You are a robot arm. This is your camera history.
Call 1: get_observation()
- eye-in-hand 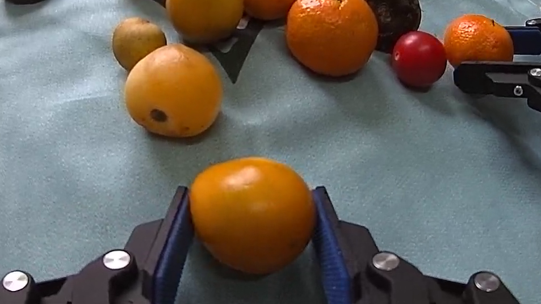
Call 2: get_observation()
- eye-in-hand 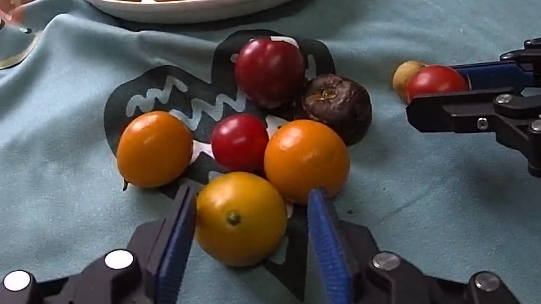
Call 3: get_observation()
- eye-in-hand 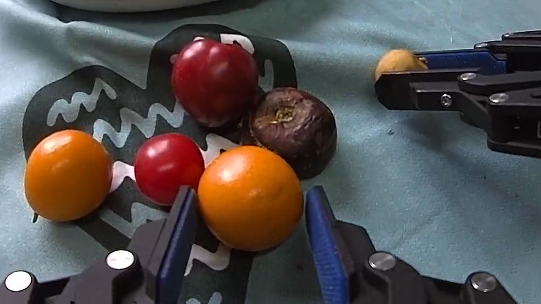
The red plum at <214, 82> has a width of 3.9 centimetres.
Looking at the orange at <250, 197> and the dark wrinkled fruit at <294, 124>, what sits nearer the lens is the orange.
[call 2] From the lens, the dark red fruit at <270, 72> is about 18.4 centimetres away.
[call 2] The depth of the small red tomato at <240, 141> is 16.1 centimetres.
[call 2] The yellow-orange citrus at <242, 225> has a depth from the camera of 11.6 centimetres.
